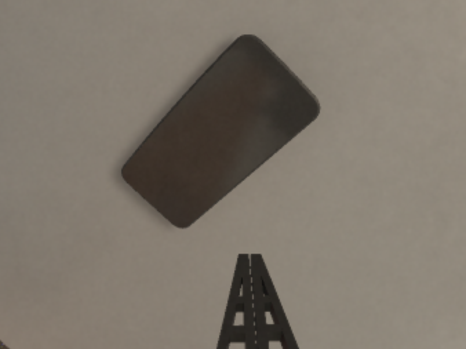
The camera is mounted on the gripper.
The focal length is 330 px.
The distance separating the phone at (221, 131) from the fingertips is 11 cm.
